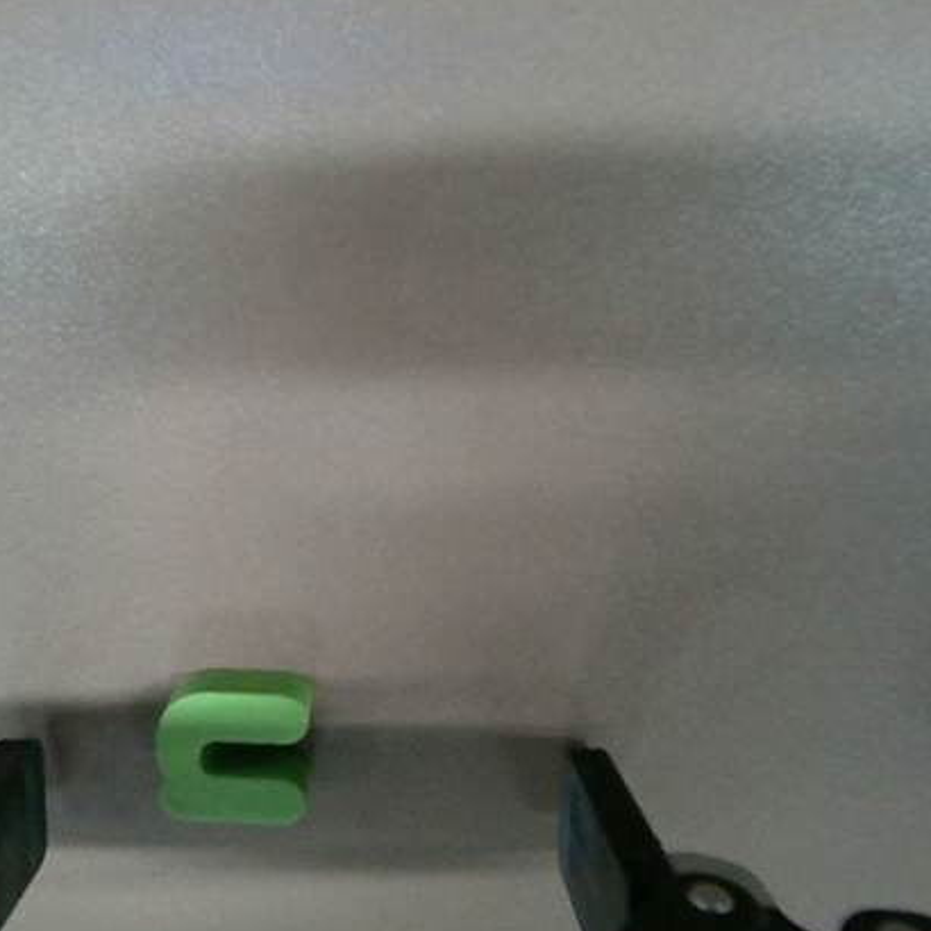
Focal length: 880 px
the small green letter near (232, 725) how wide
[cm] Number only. 2.3
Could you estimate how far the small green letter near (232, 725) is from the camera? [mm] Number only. 138
